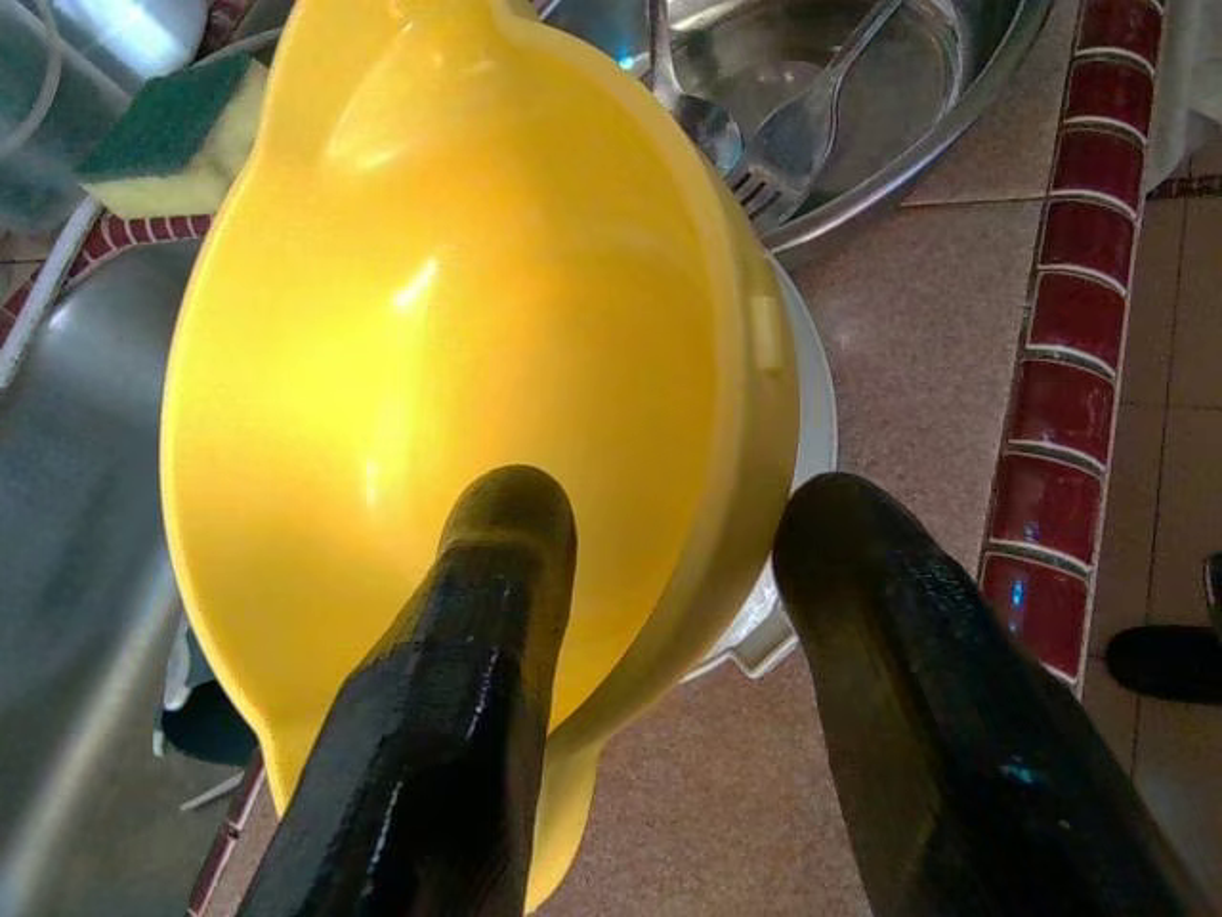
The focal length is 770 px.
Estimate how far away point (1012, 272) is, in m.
0.154
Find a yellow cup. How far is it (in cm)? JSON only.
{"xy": [472, 266], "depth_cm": 16.1}
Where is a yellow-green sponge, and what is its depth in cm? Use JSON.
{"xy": [172, 157], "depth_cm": 32.5}
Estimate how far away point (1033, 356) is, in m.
0.146
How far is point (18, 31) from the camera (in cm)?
37.2
